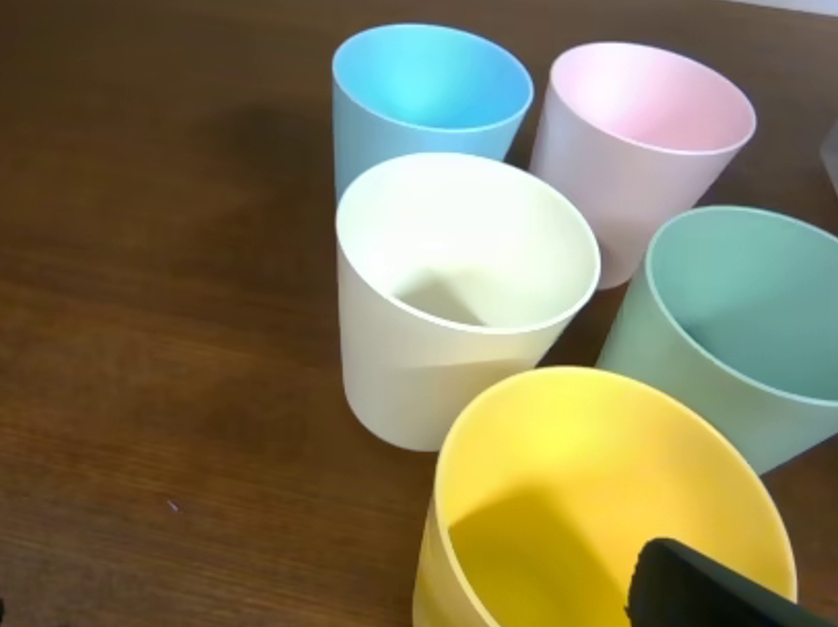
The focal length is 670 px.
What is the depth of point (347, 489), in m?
0.23
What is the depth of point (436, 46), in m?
0.27
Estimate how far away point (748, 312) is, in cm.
23.3
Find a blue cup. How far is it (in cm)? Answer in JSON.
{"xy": [430, 85], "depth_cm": 28.5}
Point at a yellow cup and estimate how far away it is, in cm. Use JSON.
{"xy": [587, 467], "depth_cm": 18.4}
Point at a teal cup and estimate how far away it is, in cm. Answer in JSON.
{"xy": [768, 328], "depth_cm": 23.1}
